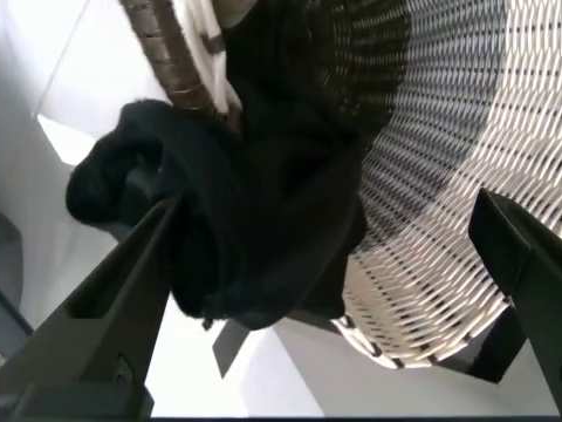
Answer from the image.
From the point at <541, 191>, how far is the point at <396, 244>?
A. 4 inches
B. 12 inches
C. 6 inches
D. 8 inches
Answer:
C
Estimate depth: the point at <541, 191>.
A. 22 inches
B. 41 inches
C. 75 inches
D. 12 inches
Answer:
D
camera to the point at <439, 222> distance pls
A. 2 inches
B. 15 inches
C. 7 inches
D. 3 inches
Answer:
B
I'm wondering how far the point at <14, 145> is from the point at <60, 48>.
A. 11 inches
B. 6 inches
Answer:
B
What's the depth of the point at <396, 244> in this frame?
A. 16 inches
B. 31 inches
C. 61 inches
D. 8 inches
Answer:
A
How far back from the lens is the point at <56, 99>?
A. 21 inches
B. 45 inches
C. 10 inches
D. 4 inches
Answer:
A
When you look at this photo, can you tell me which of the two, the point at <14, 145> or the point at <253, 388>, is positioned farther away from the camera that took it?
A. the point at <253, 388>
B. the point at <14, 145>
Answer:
A
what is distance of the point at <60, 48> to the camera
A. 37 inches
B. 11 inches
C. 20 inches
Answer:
C
